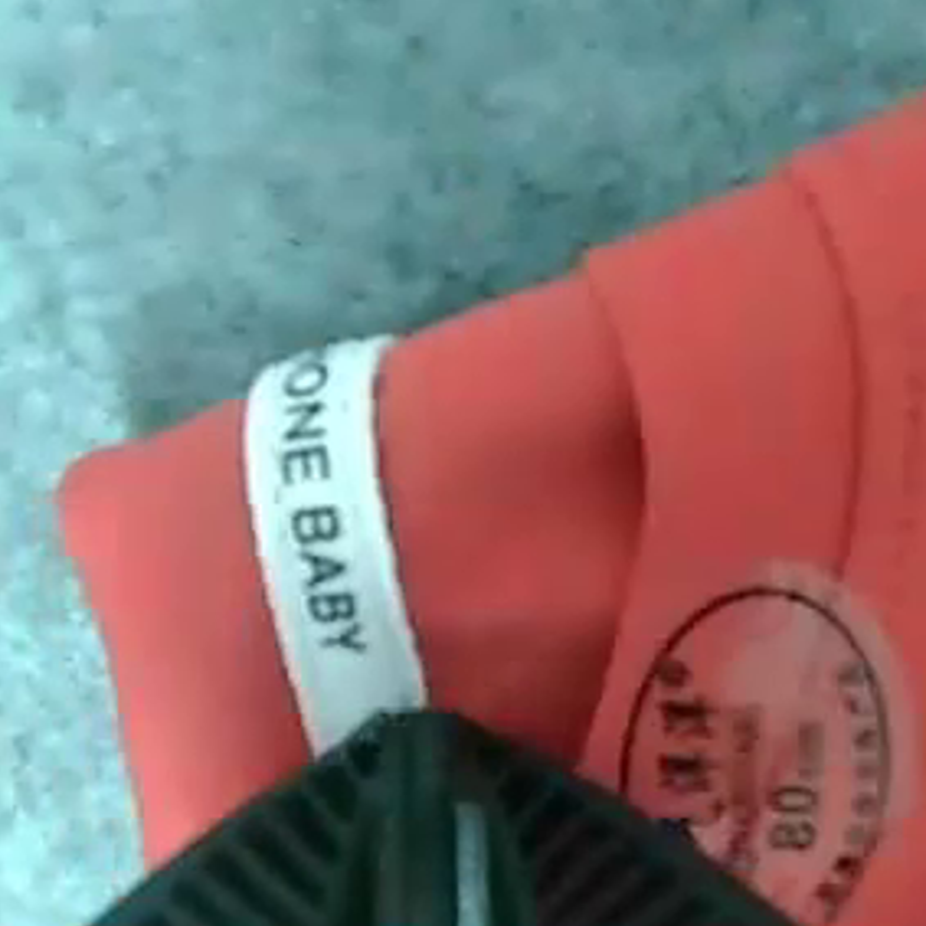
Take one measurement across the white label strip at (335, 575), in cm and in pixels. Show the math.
Actual size ≈ 3.1 cm
Opposite edges: (315, 353), (351, 734)
Size in the image = sqrt((351 - 315)^2 + (734 - 353)^2) = 383 px
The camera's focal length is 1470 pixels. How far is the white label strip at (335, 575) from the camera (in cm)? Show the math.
Depth = focal length * actual size / size in the image = 1470 * 3.1 / 383 = 11.9 cm
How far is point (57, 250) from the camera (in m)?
0.125
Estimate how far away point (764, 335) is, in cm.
11.3
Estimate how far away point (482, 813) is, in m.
0.116
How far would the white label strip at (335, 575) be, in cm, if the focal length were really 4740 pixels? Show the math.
Depth = focal length * actual size / size in the image = 4740 * 3.1 / 383 = 38.4 cm
